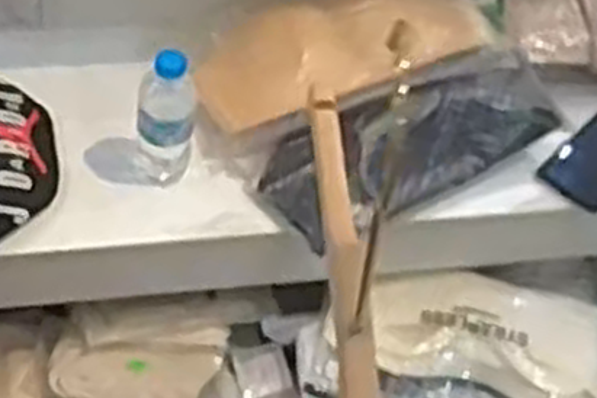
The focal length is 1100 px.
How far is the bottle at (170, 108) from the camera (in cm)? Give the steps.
Opposite edges: (171, 49), (159, 184)
True span ≈ 14.0 cm
Span in the image = √((171 - 159)² + (184 - 49)²) = 136 px
Depth = focal length × true span / span in the image = 1100 × 14.0 / 136 = 113.2 cm
